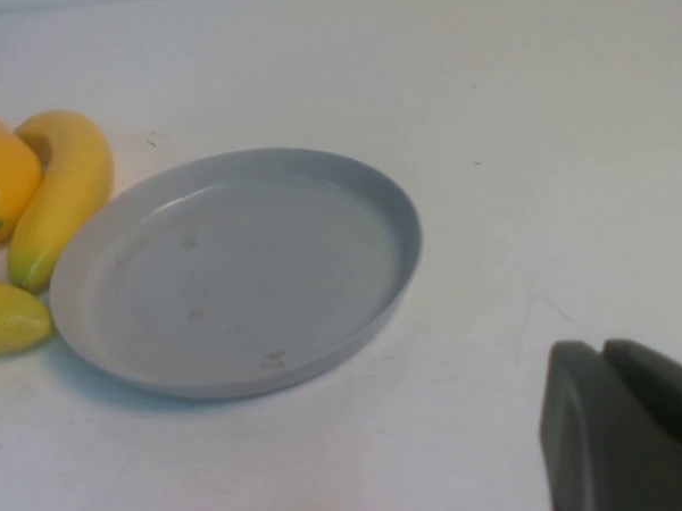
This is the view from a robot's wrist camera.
farther from viewpoint the grey plate near <409, 242> vs the point at <445, 383> - the grey plate near <409, 242>
farther from viewpoint the bananas near <63, 194> vs the point at <496, 491> - the bananas near <63, 194>
farther from viewpoint the point at <302, 385> vs the point at <595, 239> - the point at <595, 239>
farther from viewpoint the point at <332, 478> vs the point at <518, 259> - the point at <518, 259>
camera-to-point at <445, 34> distance - 586 millimeters
distance from the grey plate near <409, 242> to the bananas near <63, 194> - 194 millimeters
the point at <332, 478> / the point at <302, 385> distance - 48 millimeters
